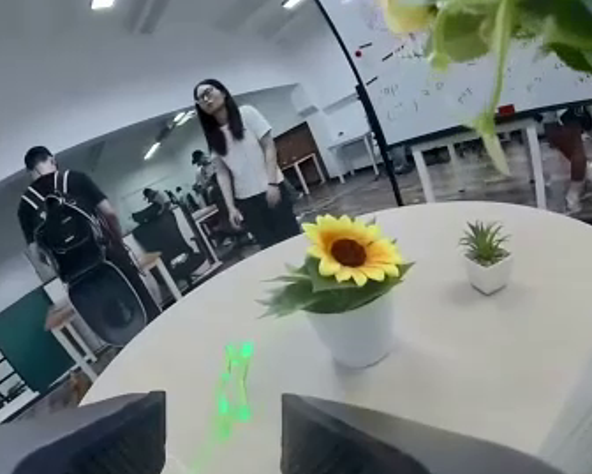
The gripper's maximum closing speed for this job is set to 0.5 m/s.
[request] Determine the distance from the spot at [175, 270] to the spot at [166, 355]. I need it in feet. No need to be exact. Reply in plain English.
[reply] Straight-line distance, the spot at [175, 270] to the spot at [166, 355]: 7 ft.
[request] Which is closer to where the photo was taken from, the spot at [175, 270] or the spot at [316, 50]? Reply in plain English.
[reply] In the comparison between the spot at [175, 270] and the spot at [316, 50], the closer to the camera is the spot at [175, 270].
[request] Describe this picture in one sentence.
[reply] A gripper with open jaws faces a pale round table with potted plants on it, in a room with several people and a whiteboard in the background.
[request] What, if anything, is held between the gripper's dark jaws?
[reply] The gripper isn't holding anything; its jaws are open and empty.
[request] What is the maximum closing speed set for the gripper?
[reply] 0.5 m/s
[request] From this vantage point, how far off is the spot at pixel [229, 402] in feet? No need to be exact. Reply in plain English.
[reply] The range from the camera to the spot at pixel [229, 402] is 1 ft.
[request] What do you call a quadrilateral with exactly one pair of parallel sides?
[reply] It is called a trapezoid, or a trapezium in British English.
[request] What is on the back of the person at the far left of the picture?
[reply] A black backpack
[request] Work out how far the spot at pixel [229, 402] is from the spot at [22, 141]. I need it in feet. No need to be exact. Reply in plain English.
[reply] A string stretched from the spot at pixel [229, 402] to the spot at [22, 141] would measure 10 ft.
